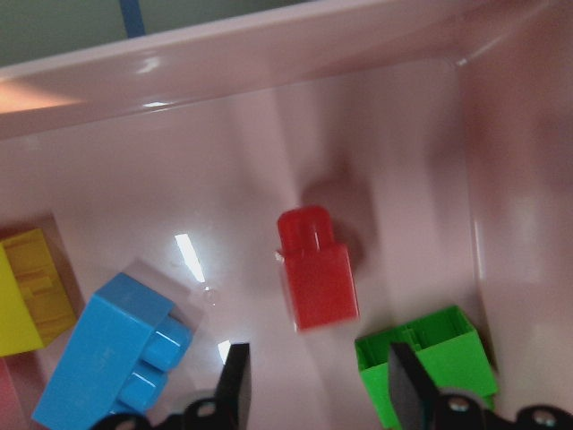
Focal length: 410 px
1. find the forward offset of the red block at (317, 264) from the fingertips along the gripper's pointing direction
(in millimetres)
37 mm
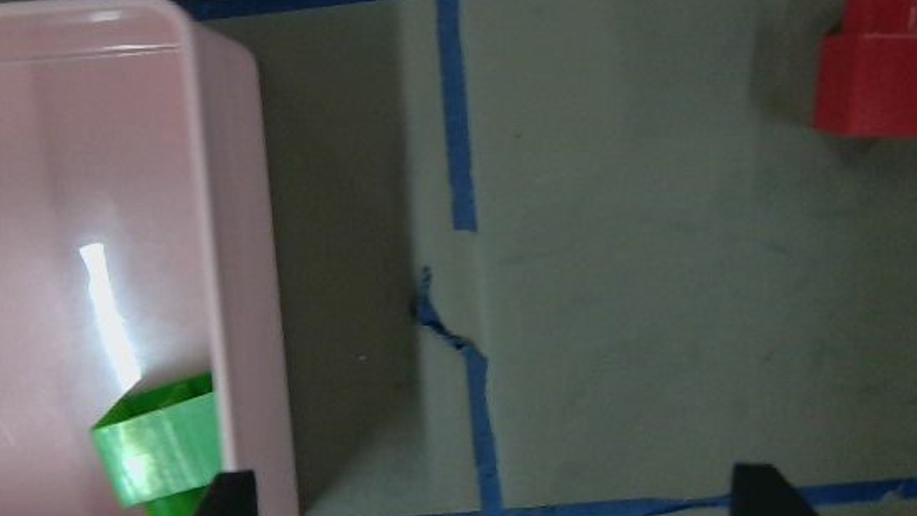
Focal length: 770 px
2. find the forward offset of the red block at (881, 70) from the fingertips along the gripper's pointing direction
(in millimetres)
132 mm
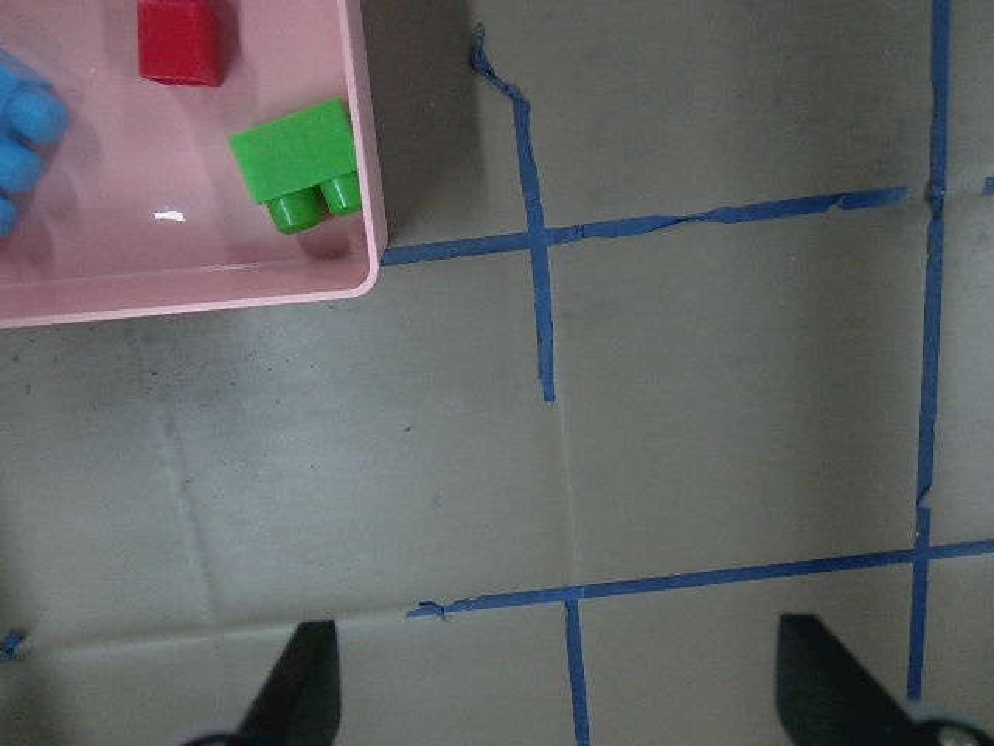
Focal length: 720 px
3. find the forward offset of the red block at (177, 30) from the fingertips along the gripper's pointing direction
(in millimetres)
234 mm
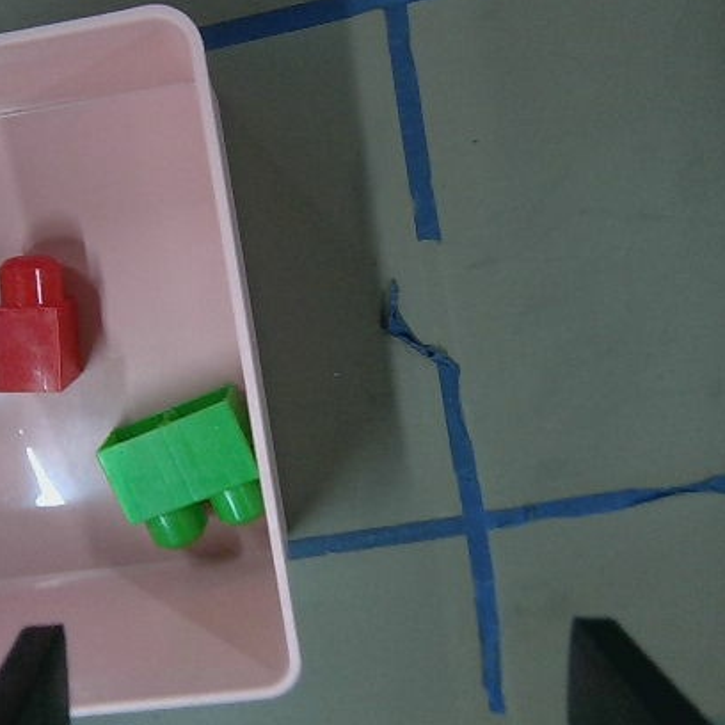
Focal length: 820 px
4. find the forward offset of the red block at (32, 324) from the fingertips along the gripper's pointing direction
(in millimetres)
199 mm
